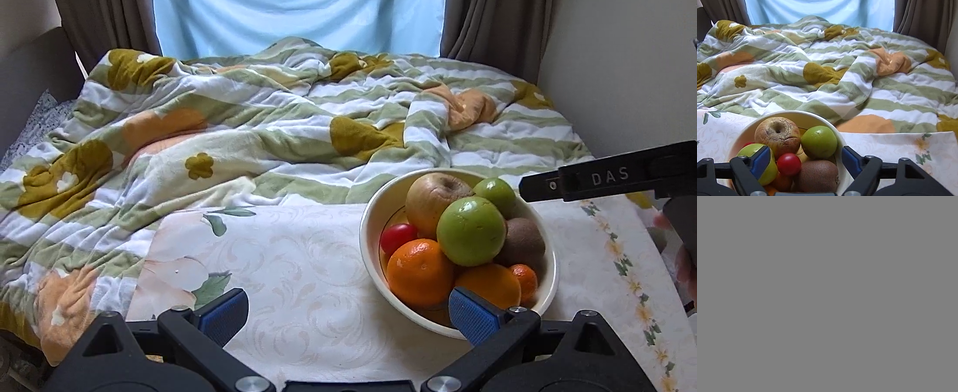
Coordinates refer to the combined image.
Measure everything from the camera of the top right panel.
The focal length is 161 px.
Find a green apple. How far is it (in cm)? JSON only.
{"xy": [820, 142], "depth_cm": 21.6}
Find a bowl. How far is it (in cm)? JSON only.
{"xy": [742, 133], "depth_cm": 26.3}
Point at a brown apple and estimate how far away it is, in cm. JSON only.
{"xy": [778, 136], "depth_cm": 21.3}
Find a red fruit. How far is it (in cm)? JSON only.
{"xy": [788, 163], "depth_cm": 19.0}
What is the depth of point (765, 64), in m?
0.707
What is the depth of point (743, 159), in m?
0.095
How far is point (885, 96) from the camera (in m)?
0.559
